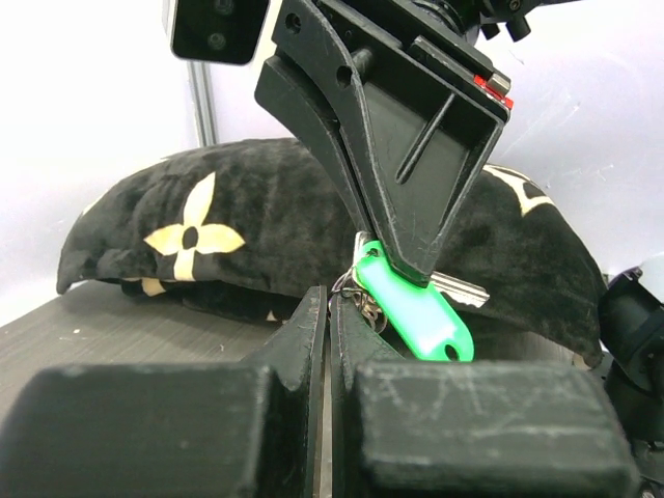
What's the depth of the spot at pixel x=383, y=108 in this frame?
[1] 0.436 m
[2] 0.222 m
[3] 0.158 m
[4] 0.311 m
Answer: [3] 0.158 m
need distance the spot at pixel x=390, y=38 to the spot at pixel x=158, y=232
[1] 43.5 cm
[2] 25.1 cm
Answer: [1] 43.5 cm
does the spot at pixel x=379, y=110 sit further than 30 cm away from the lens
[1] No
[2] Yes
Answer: [1] No
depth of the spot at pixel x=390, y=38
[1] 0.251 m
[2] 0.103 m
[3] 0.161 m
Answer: [3] 0.161 m
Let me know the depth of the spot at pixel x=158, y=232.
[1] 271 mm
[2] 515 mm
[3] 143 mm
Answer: [2] 515 mm
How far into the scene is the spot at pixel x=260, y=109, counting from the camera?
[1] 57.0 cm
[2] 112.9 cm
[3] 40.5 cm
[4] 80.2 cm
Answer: [4] 80.2 cm
